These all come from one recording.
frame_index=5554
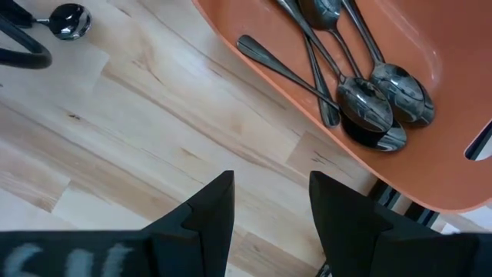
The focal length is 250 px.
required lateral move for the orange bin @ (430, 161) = right
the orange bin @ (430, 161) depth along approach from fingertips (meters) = 0.11
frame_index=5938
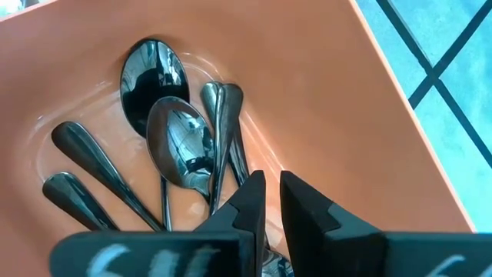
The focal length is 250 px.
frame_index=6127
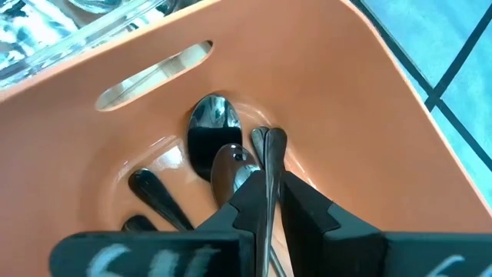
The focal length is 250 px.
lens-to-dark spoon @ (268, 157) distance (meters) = 0.21
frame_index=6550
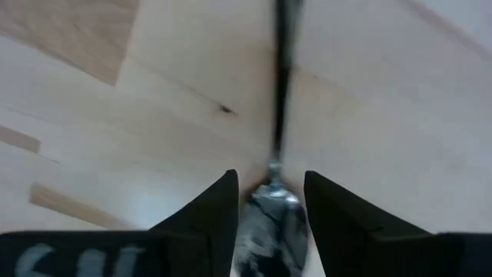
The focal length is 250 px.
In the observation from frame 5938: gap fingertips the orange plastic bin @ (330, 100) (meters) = 0.06
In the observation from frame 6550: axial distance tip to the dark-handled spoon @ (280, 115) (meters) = 0.02
